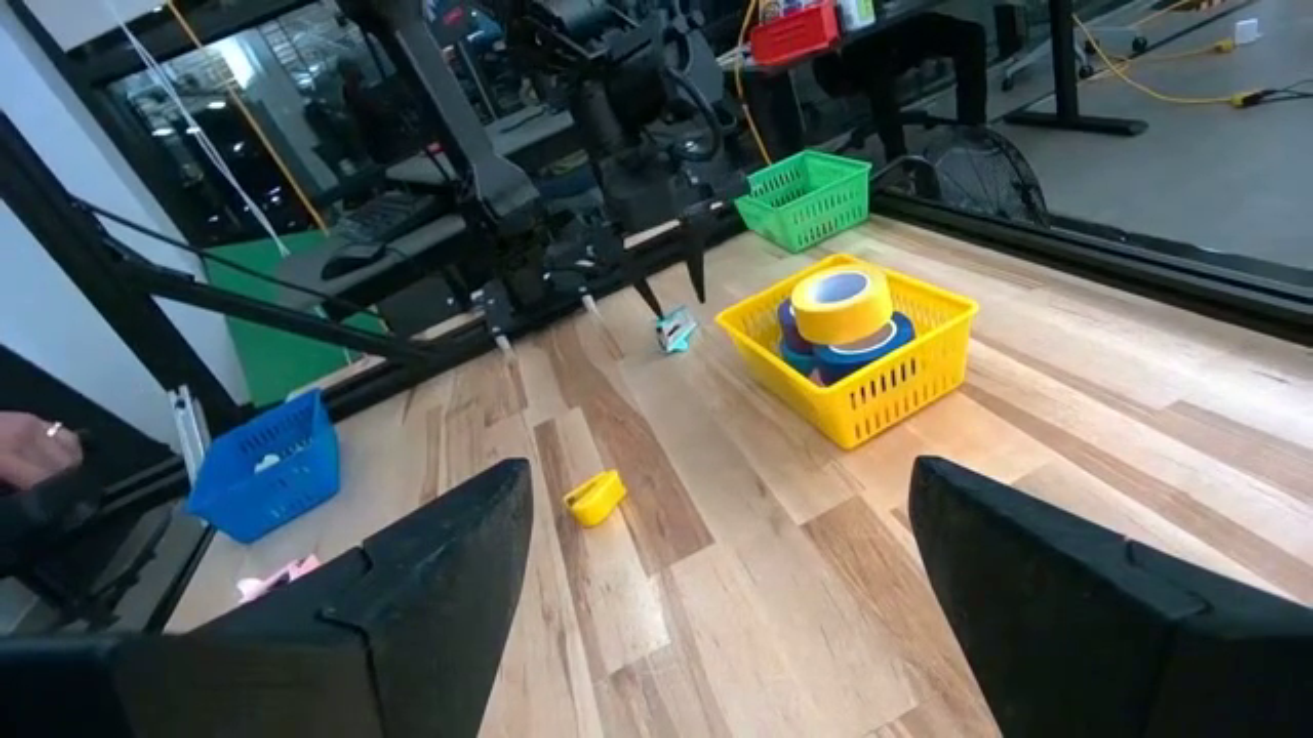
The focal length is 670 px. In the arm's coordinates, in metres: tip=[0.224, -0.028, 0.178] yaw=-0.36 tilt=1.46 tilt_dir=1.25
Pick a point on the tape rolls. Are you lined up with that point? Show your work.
Tape rolls: pixel (842, 316)
Going straight down, the gripper lands: below the image
Error right in the image ≈ 0.056 m
Error up in the image ≈ 0.280 m
Image right, in the arm's axes = (cos(yaw), sin(yaw)) = (cos(-0.36), sin(-0.36)) = (0.936, -0.352)
Image up, in the arm's axes = (-sin(yaw), cos(yaw)) = (0.352, 0.936)
Move = error right × image right + error up × image up = 0.056 × (0.936, -0.352) + 0.280 × (0.352, 0.936) = (0.151, 0.242) m
Target = tip + move = (0.224, -0.028) + (0.151, 0.242) = (0.375, 0.214) m
Distance to move = √(0.151² + 0.242²) = 0.285 m
Lined up (within 0.02 m)? 0.285 ≥ 0.02, so no
